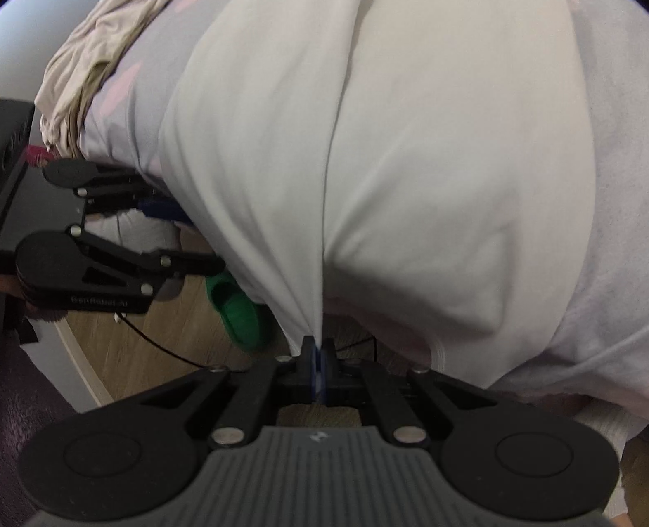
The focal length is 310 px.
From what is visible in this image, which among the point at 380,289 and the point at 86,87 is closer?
the point at 380,289

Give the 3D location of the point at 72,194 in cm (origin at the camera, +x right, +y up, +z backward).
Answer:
(-16.5, 4.7, -15.0)

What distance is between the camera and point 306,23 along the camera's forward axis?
0.389 ft

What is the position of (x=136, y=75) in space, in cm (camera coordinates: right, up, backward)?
(-16.9, 17.3, -20.5)

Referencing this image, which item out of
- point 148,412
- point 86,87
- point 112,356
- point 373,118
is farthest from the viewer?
point 112,356

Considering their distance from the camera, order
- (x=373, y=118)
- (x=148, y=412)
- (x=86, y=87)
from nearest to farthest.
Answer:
(x=148, y=412)
(x=373, y=118)
(x=86, y=87)

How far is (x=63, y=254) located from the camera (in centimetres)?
12.1

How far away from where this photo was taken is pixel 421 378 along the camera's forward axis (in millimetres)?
81

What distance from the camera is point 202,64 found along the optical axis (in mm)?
136

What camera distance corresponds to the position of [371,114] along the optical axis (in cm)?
10.5

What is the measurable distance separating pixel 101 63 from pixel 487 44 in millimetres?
430

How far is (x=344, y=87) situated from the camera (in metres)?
0.112

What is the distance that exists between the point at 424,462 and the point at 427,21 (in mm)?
161

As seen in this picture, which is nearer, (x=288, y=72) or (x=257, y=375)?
(x=257, y=375)

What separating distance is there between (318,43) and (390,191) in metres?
0.082

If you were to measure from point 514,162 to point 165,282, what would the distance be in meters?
0.191

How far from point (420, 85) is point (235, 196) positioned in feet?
0.294

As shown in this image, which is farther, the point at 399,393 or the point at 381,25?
the point at 381,25

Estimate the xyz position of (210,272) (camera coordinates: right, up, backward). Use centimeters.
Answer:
(-7.4, -0.6, -19.3)

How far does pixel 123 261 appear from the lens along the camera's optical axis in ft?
0.477

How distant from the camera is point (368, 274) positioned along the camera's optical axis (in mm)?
113

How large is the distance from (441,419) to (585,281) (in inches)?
2.44

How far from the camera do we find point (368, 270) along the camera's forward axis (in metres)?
0.112
